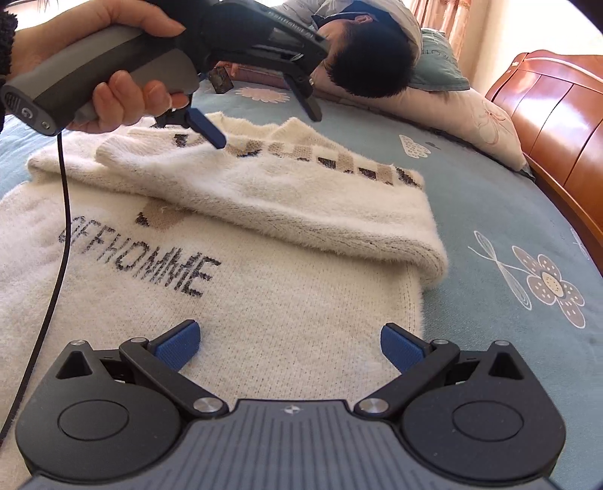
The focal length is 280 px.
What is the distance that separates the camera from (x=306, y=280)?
18.9 cm

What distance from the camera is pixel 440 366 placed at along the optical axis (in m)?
0.070

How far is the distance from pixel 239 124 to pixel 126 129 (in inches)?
6.54

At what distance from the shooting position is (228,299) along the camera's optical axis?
0.169 m

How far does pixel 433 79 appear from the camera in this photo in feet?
1.949

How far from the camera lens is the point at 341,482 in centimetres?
3.5

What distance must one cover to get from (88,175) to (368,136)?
461mm

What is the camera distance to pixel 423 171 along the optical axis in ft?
1.346

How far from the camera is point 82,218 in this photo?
200mm

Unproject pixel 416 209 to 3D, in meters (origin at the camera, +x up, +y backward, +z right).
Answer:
(0.047, -0.245, 0.117)

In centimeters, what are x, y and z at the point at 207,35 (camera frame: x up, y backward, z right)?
(15.1, -13.9, -5.7)

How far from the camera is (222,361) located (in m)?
0.140

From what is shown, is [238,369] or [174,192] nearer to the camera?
[238,369]

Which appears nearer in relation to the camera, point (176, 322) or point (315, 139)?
point (176, 322)

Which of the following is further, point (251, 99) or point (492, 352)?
point (251, 99)

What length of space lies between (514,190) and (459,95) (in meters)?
0.350

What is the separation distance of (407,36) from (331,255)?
24.53 inches

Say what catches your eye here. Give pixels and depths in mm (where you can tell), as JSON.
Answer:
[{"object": "black cable", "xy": [66, 241]}, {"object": "blue floral bedsheet", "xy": [508, 211], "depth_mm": 397}]
